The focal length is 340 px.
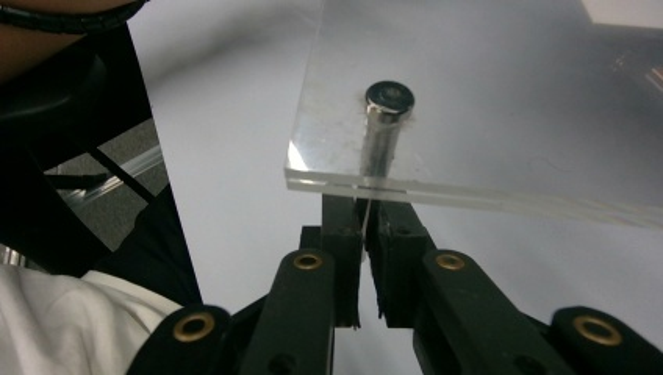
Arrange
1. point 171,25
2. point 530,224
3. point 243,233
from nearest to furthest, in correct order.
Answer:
1. point 530,224
2. point 243,233
3. point 171,25

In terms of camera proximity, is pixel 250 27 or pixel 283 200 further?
pixel 250 27

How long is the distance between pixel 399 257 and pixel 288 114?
16.0cm

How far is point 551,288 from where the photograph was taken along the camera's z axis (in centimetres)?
12.2

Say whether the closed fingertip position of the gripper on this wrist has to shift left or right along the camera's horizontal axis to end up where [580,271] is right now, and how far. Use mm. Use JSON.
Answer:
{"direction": "right", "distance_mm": 82}

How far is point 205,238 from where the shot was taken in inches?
6.92

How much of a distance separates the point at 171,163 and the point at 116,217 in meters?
1.082

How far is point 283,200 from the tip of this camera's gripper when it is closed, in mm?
72

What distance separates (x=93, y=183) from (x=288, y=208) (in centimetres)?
129.9

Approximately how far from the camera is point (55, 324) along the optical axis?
0.632 ft

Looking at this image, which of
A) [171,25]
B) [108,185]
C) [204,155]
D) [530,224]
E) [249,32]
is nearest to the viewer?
[530,224]

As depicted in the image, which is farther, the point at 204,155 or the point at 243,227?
the point at 204,155

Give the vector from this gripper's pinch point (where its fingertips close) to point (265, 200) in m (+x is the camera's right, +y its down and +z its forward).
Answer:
(-0.044, 0.001, 0.067)

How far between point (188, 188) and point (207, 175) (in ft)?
0.042

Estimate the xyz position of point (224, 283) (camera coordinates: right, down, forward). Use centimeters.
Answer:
(-4.9, 4.5, 15.7)

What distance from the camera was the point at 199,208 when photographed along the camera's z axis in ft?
0.618

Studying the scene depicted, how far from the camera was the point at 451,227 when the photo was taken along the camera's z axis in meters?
0.145

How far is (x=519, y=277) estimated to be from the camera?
127 millimetres

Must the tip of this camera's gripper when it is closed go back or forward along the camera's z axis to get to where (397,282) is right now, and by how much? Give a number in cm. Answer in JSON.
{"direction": "back", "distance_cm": 3.9}

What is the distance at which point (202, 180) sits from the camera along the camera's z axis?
0.201 m

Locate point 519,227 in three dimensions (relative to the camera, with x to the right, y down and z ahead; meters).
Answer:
(0.075, 0.016, 0.134)

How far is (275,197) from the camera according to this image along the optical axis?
0.587ft

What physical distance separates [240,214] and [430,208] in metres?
0.096

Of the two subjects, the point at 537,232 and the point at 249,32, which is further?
the point at 249,32

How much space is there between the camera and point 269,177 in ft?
0.618

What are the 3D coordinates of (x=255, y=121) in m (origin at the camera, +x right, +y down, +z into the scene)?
(-0.049, -0.043, 0.220)

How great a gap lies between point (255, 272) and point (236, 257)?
14 millimetres
